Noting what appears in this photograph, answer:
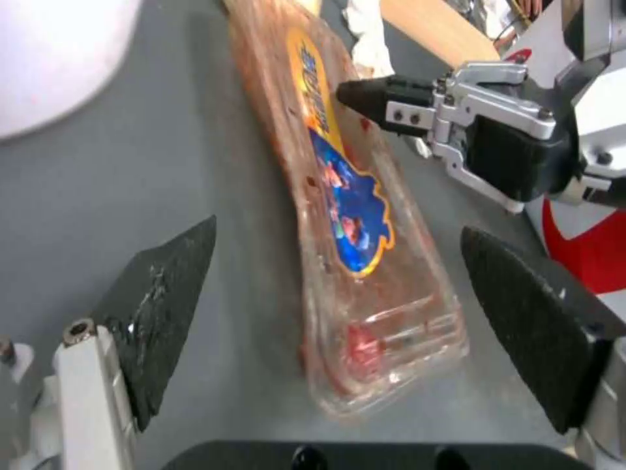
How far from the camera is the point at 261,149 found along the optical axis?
201 millimetres

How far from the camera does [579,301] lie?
0.271 ft

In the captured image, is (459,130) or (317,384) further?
(459,130)

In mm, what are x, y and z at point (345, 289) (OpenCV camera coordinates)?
(16, 19, 147)

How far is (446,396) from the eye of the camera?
0.19 m

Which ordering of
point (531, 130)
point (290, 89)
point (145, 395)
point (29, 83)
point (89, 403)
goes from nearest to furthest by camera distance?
point (89, 403)
point (145, 395)
point (29, 83)
point (531, 130)
point (290, 89)

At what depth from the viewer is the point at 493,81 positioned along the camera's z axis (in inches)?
7.34

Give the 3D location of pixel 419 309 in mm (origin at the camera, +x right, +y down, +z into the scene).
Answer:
(56, 29, 164)

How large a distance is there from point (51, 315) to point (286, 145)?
109 mm

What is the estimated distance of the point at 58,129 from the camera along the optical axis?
0.14m

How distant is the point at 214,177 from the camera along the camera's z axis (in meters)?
0.17

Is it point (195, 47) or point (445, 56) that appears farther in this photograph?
point (445, 56)

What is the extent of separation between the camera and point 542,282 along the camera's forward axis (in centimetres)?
8.8

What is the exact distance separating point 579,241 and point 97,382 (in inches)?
15.66

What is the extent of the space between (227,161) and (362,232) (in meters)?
0.08

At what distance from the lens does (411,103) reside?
18.4cm

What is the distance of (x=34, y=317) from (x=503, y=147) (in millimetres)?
206

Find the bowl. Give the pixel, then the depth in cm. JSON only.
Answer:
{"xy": [52, 59], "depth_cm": 11.6}
